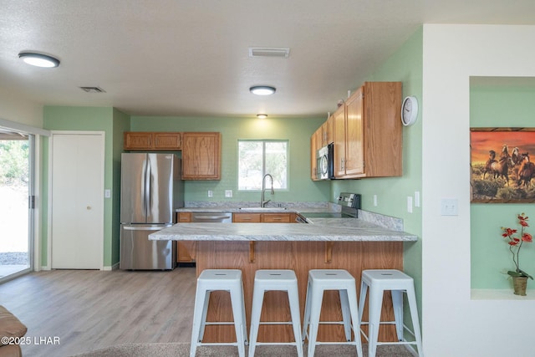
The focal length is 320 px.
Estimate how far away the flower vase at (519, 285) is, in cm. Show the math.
Opposite edges: (520, 276), (520, 296)
Real size: about 13.8 cm
Size in the image = 296 - 276 = 20 px
Distance = focal length * real size / size in the image = 320 * 13.8 / 20 = 220.8 cm
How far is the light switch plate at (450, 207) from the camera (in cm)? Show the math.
Opposite edges: (440, 207), (458, 207)
Real size: about 11.9 cm
Size in the image = 458 - 440 = 18 px
Distance = focal length * real size / size in the image = 320 * 11.9 / 18 = 211.6 cm
